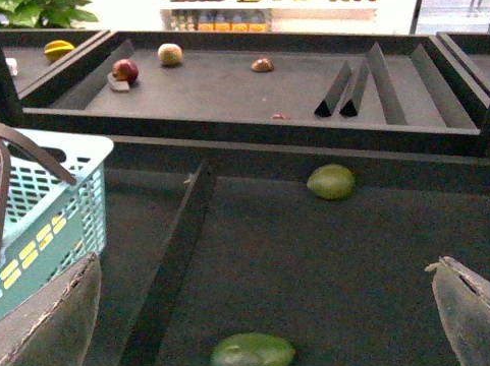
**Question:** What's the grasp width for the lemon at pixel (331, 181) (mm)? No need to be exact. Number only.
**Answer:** 83

